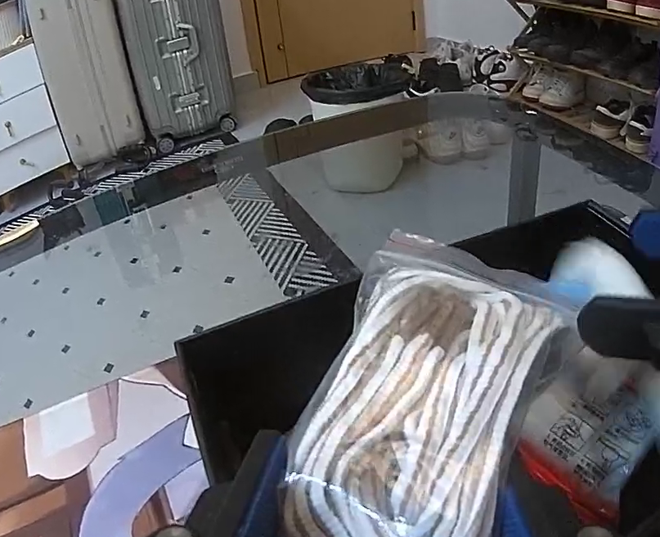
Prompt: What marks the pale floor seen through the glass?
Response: It has small dark diamond shapes spaced across it.

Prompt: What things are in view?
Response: There is a bag of cord, a black box, a glass table, two suitcases, a trash bin, a door, drawers and shoes on a rack.

Prompt: Estimate the camera's range to the black box at (240, 375). Answer in a sentence.
Response: From the lens, the black box at (240, 375) is about 166mm away.

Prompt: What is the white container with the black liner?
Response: It is a trash bin.

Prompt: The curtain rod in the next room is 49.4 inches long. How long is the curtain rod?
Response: The curtain rod is 49.4 inches long.

Prompt: which one closer to camera, the point at (600, 277) or point (113, 22)? Answer in a sentence.
Response: Comparing how far the point at (600, 277) and point (113, 22) are from the camera, the nearer is the point at (600, 277).

Prompt: What's the distance from my viewpoint to point (78, 413)? Answer in a sentence.
Response: The camera sees point (78, 413) at a depth of 232mm.

Prompt: What depth does the camera see point (541, 34) at? Answer in a sentence.
Response: The camera sees point (541, 34) at a depth of 1542mm.

